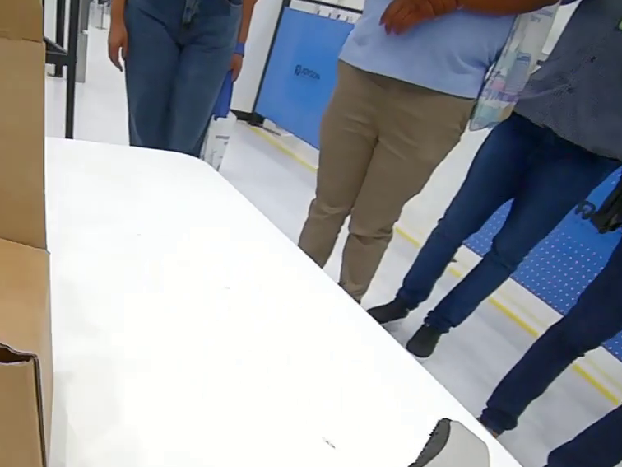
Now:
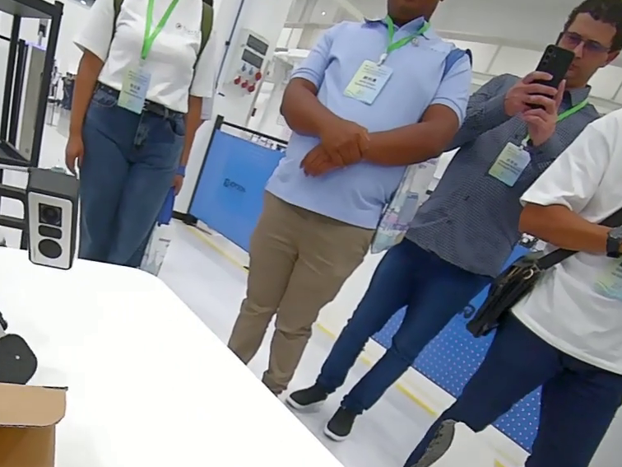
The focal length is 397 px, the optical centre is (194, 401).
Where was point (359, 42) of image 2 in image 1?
out of view
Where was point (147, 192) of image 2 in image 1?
[201, 79]
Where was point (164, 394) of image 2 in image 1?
[203, 287]
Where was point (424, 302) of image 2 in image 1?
[535, 194]
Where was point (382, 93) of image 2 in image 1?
out of view
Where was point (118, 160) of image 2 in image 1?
[167, 44]
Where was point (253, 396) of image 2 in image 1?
[312, 292]
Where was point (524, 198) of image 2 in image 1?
out of view
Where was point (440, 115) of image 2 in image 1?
out of view
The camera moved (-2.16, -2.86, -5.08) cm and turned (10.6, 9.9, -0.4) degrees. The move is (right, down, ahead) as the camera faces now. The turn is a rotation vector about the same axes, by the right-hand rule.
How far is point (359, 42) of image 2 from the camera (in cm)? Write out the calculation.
Match in image 1: out of view, so can't triangulate
Estimated depth ≈ 109.0 cm
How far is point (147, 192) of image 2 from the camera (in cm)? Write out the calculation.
Match in image 1: (201, 79)
Lens distortion: too large to triangulate
Estimated depth ≈ 147.6 cm
